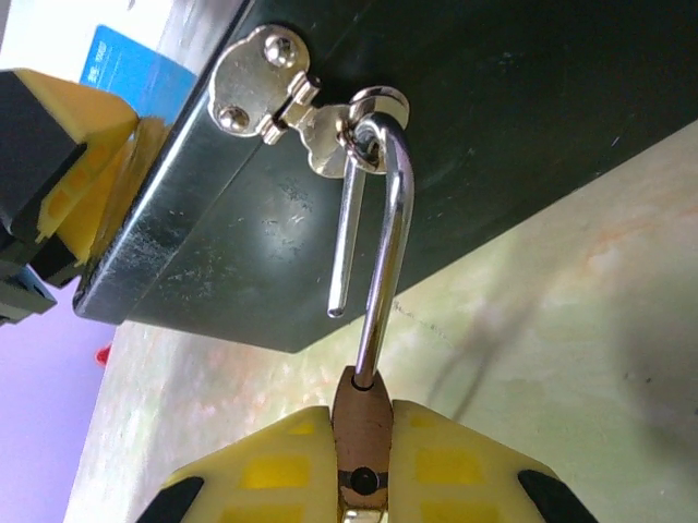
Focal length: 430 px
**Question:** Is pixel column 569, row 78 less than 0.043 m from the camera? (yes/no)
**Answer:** No

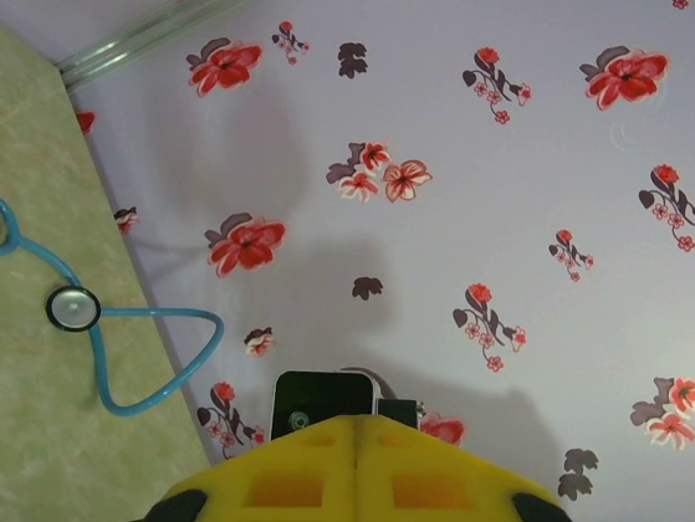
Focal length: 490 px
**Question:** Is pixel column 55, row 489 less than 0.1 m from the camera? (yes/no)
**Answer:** No

